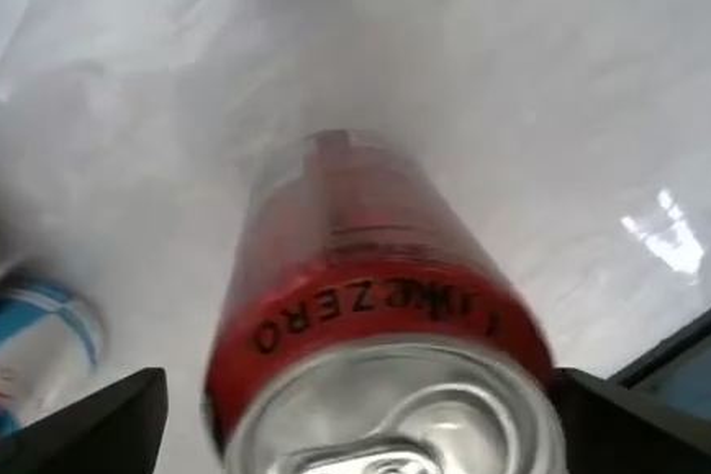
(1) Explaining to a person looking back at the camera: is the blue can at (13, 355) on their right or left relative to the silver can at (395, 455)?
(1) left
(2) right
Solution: (2) right
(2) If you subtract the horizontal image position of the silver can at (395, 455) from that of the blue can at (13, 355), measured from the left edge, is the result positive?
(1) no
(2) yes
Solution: (1) no
